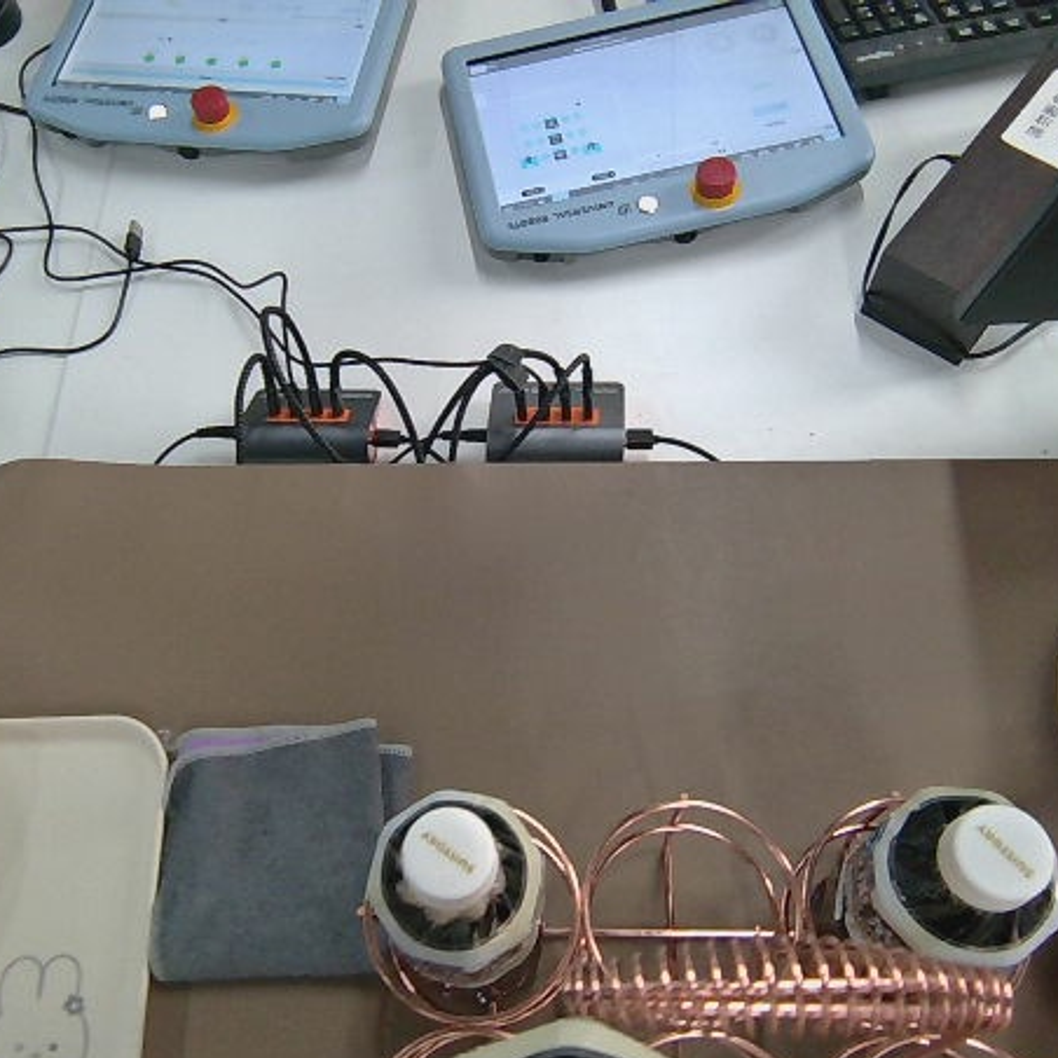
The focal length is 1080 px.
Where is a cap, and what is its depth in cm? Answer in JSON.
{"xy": [998, 860], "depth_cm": 36.5}
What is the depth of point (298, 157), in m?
0.879
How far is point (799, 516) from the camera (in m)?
0.609
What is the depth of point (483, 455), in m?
0.745
